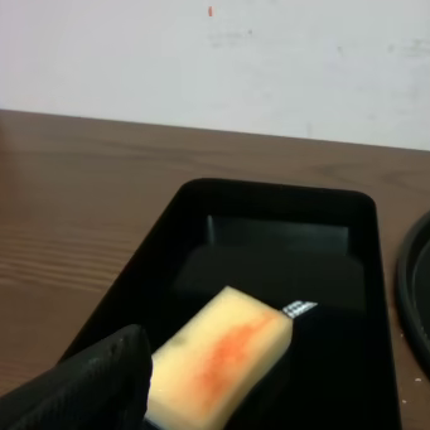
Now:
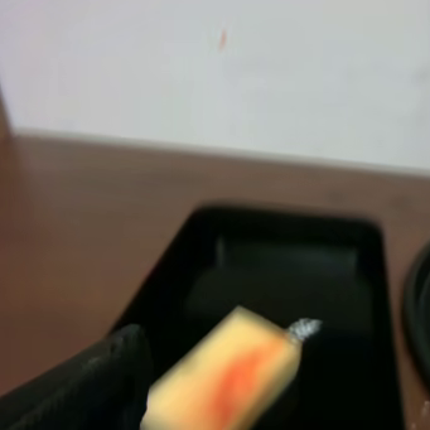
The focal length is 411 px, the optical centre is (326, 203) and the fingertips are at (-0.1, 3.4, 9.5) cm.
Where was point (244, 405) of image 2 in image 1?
[235, 379]
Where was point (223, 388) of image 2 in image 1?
[215, 363]
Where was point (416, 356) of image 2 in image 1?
[408, 330]
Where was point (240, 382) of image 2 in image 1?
[231, 357]
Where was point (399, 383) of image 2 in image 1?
[392, 357]
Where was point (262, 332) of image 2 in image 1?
[253, 308]
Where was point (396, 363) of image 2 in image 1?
[389, 337]
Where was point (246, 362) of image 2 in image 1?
[238, 337]
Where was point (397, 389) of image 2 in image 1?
[391, 363]
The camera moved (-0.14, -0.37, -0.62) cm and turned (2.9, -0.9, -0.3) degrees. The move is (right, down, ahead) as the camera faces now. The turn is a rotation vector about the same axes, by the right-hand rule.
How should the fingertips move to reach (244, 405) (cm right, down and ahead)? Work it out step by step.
Match in image 1: (235, 379)
Lens distortion: small
Corrected for the turn = (235, 379) rotated by (-2.9, 0.9, 0.3) degrees = (239, 403)
Parallax in x = 239 - 244 = -5 px, too small to triangulate
Estimated depth ≈ 23.6 cm
Right of the camera = (x - centre x) · depth / focal length = (244 - 326) · 23.6 / 411 = -4.7 cm
Down from the camera = (y - centre y) · depth / focal length = (405 - 203) · 23.6 / 411 = 11.6 cm
Offset = (right, down, depth) - fingertips = (-4.7, 11.6, 23.6) - (-0.1, 3.4, 9.5) = (-4.6, 8.2, 14.1) cm
Between the fingers? no
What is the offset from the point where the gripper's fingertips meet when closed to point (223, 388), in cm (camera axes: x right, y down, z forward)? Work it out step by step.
Match in image 1: (215, 363)
Lens distortion: small
Corrected for the turn = (215, 363) rotated by (-2.9, 0.9, 0.3) degrees = (219, 386)
Parallax in x = 219 - 223 = -4 px, too small to triangulate
Estimated depth ≈ 24.3 cm
Right of the camera = (x - centre x) · depth / focal length = (223 - 326) · 24.3 / 411 = -6.1 cm
Down from the camera = (y - centre y) · depth / focal length = (388 - 203) · 24.3 / 411 = 10.9 cm
Offset = (right, down, depth) - fingertips = (-6.1, 10.9, 24.3) - (-0.1, 3.4, 9.5) = (-6.0, 7.5, 14.8) cm
Between the fingers? no
